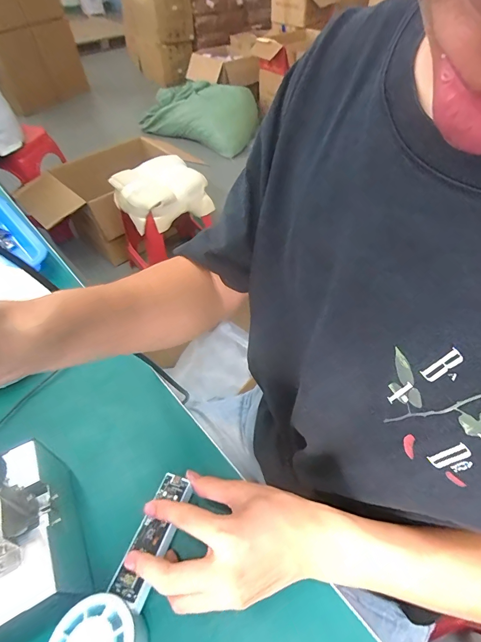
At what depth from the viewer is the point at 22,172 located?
5.438ft

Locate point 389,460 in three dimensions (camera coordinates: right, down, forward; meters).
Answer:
(0.115, 0.107, 0.264)

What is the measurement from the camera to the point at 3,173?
158.0cm

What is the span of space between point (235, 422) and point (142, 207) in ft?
3.06

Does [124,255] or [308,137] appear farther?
[124,255]

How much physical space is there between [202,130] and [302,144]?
253.1 centimetres

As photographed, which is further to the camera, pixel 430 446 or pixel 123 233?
pixel 123 233

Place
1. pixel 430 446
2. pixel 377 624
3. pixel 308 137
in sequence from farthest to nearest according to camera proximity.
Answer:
pixel 377 624 → pixel 308 137 → pixel 430 446

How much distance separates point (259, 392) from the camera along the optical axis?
622mm

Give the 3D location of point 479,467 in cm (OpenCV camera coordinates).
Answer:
(14.5, 8.8, 20.4)

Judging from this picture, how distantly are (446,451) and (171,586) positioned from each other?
215 millimetres

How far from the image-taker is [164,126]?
2.53 metres

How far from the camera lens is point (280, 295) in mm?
332

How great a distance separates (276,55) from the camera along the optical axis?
86.53 inches

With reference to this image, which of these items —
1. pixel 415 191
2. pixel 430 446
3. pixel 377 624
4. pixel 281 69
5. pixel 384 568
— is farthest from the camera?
pixel 281 69

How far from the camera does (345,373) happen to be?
27.8cm

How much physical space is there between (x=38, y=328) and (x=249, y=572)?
0.753 ft

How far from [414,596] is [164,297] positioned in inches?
12.67

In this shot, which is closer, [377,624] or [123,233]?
[377,624]

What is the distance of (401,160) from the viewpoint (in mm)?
186

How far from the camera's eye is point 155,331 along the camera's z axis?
305 millimetres

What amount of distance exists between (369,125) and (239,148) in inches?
97.86

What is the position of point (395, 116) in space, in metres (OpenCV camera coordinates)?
(0.090, -0.118, 0.187)
